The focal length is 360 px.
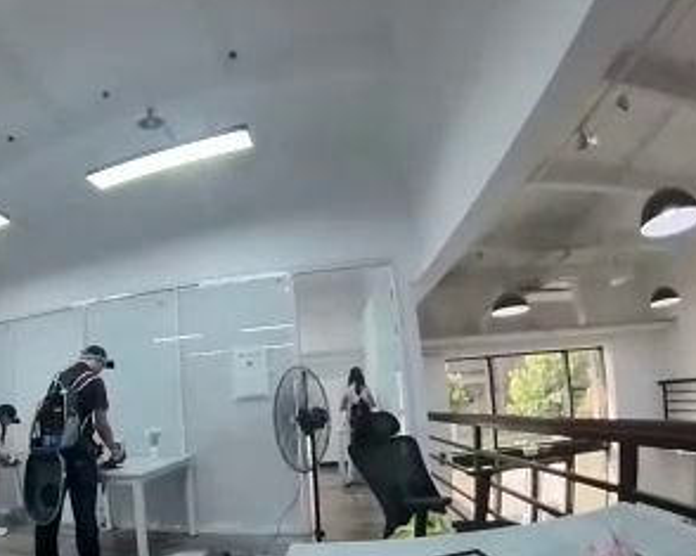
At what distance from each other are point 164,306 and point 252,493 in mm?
2018

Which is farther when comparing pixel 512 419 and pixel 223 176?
pixel 223 176

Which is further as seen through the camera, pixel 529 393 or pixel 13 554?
pixel 529 393

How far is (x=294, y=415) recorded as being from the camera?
8.785 feet

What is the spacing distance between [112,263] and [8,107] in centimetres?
187.8

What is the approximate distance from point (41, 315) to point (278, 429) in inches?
121.19

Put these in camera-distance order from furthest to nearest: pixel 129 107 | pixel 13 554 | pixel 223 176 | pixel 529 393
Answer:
pixel 529 393
pixel 223 176
pixel 129 107
pixel 13 554

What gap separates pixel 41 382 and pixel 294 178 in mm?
3541

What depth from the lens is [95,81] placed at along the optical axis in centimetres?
245.6

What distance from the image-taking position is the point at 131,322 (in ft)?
10.223

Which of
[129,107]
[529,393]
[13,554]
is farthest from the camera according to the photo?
[529,393]

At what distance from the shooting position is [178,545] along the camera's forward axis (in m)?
2.188

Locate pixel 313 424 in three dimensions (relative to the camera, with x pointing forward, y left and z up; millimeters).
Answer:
(2399, 206, -1028)

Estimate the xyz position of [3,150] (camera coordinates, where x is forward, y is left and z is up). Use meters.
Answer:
(2.521, 3.179, 1.555)

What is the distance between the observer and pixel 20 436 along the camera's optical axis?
2.449m

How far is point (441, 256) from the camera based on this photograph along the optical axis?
9.679 ft

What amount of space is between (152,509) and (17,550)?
1340 mm

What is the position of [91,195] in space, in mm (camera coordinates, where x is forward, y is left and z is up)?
(3321, 2690, 1082)

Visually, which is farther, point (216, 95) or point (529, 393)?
point (529, 393)

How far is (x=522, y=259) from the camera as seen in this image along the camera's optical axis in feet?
20.356

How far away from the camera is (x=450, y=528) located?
1.577 metres

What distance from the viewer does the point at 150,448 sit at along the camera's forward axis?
7.953 ft

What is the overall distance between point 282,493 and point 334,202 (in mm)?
2786
